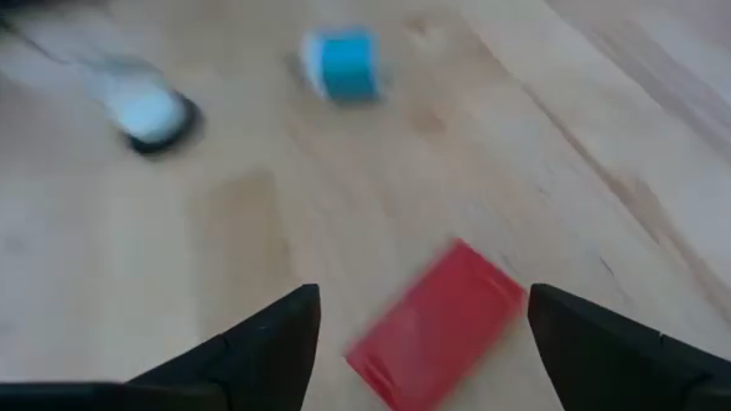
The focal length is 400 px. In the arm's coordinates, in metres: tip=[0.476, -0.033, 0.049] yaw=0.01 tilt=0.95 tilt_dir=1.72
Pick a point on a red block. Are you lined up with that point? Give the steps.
Red block: at (434, 328)
Going straight down, the gripper lands at: (433, 335)
Gap right in the picture ≈ 0.000 m
Gap up in the picture ≈ 0.003 m
Picture right, in the arm's axes = (cos(yaw), sin(yaw)) = (cos(0.01), sin(0.01)) = (1.000, 0.010)
Picture up, in the arm's axes = (-sin(yaw), cos(yaw)) = (-0.010, 1.000)
Move = gap right × picture right + gap up × picture up = 0.000 × (1.000, 0.010) + 0.003 × (-0.010, 1.000) = (0.000, 0.003) m
New position = tip + move = (0.476, -0.033) + (0.000, 0.003) = (0.476, -0.030) m
Distance to move = √(0.000² + 0.003²) = 0.003 m
Lined up (within 0.02 m)? 0.003 < 0.02, so yes
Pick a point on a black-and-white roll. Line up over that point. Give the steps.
Black-and-white roll: at (149, 116)
Going straight down, the gripper lands at: (433, 335)
Gap right in the picture ≈ -0.148 m
Gap up in the picture ≈ 0.128 m
Picture right, in the arm's axes = (cos(yaw), sin(yaw)) = (cos(0.01), sin(0.01)) = (1.000, 0.010)
Picture up, in the arm's axes = (-sin(yaw), cos(yaw)) = (-0.010, 1.000)
Move = gap right × picture right + gap up × picture up = -0.148 × (1.000, 0.010) + 0.128 × (-0.010, 1.000) = (-0.149, 0.127) m
New position = tip + move = (0.476, -0.033) + (-0.149, 0.127) = (0.327, 0.094) m
Distance to move = √((-0.149)² + 0.127²) = 0.196 m
Lined up before moving (within 0.02 m)? 0.196 ≥ 0.02, so no
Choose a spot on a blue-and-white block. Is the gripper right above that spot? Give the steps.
Blue-and-white block: at (342, 64)
Going straight down, the gripper lands at: (433, 335)
Gap right in the picture ≈ -0.036 m
Gap up in the picture ≈ 0.136 m
Picture right, in the arm's axes = (cos(yaw), sin(yaw)) = (cos(0.01), sin(0.01)) = (1.000, 0.010)
Picture up, in the arm's axes = (-sin(yaw), cos(yaw)) = (-0.010, 1.000)
Move = gap right × picture right + gap up × picture up = -0.036 × (1.000, 0.010) + 0.136 × (-0.010, 1.000) = (-0.037, 0.136) m
New position = tip + move = (0.476, -0.033) + (-0.037, 0.136) = (0.439, 0.103) m
Distance to move = √((-0.037)² + 0.136²) = 0.141 m
Lined up (within 0.02 m)? 0.141 ≥ 0.02, so no
